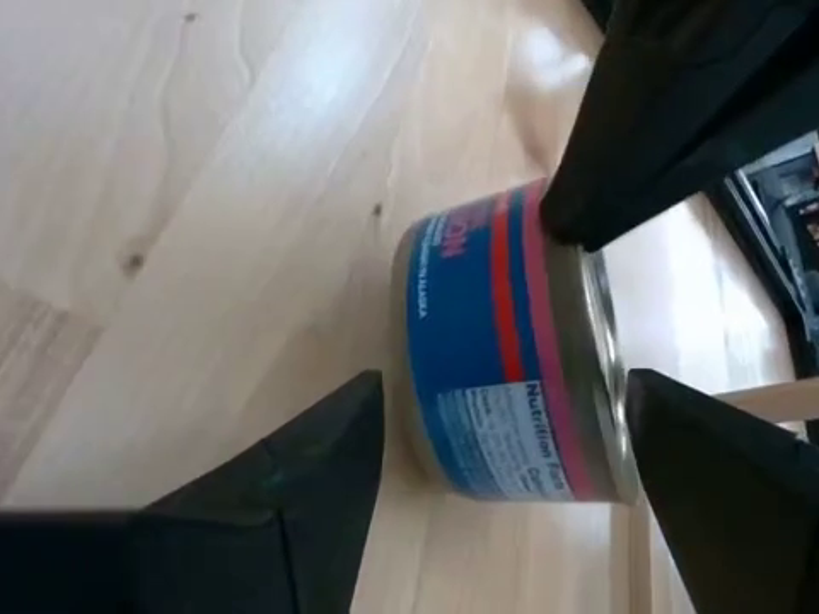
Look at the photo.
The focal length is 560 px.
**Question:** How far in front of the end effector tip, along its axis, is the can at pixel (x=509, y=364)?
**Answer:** 0.2 in.

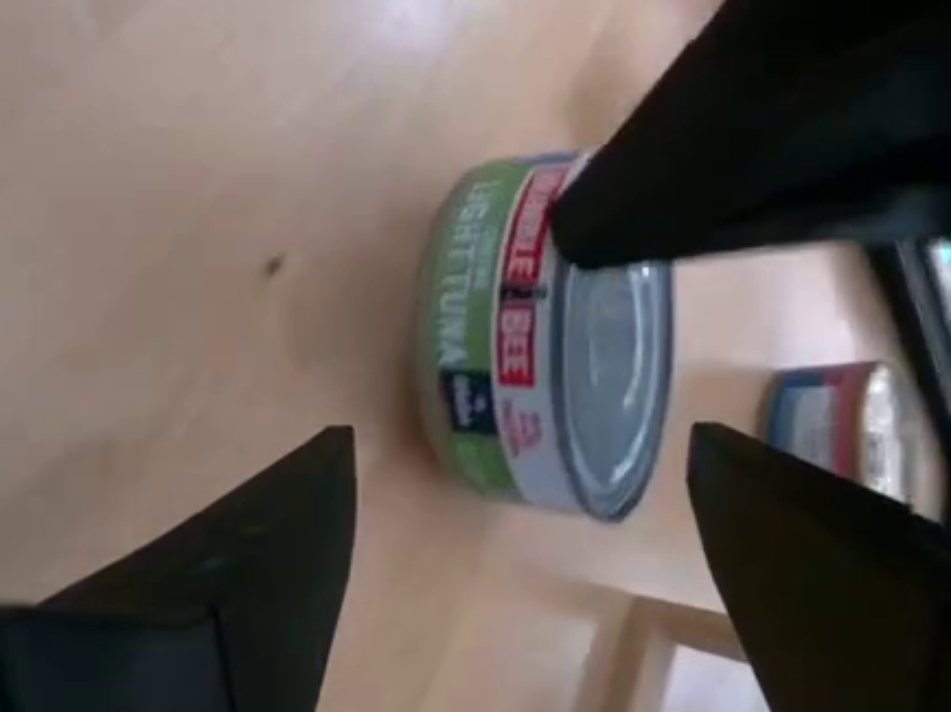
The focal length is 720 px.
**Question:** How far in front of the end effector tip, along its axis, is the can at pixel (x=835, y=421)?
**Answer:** 6.5 in.

